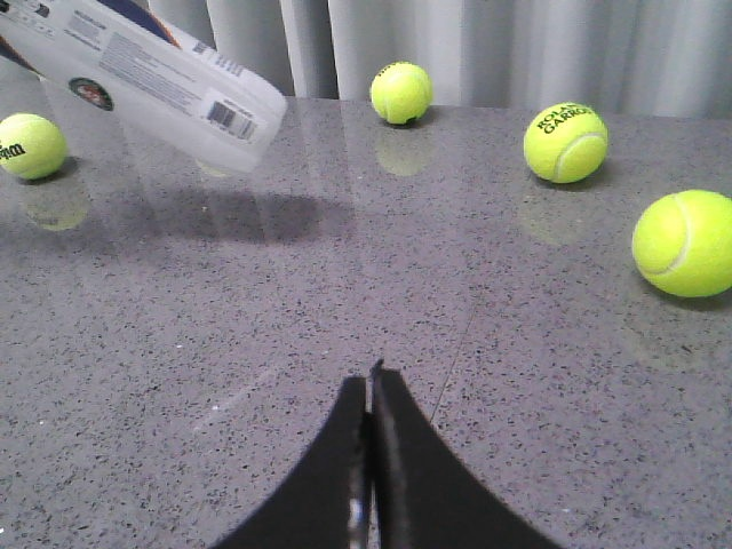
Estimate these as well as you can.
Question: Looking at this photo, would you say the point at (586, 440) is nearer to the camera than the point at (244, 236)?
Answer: Yes.

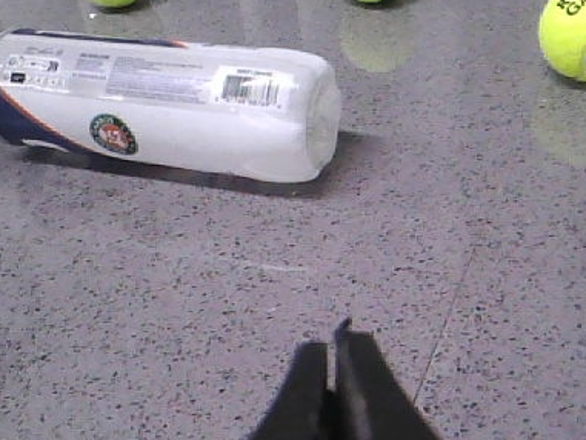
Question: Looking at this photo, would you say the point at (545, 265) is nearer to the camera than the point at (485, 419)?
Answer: No.

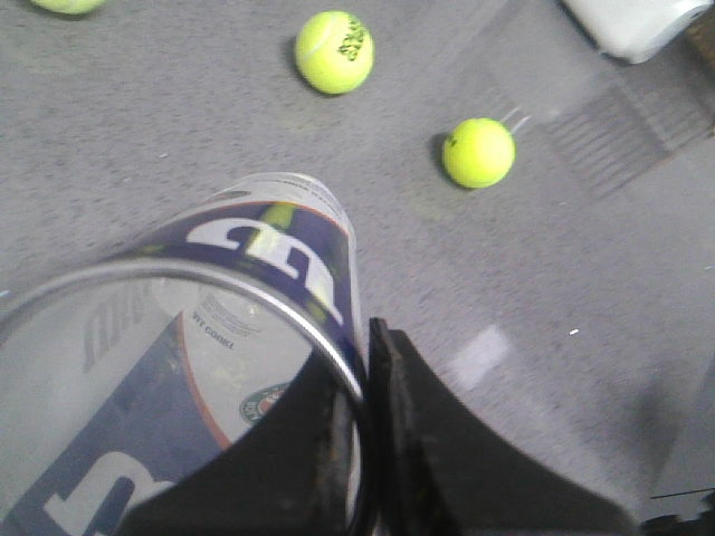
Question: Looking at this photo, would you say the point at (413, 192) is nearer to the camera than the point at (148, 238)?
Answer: No.

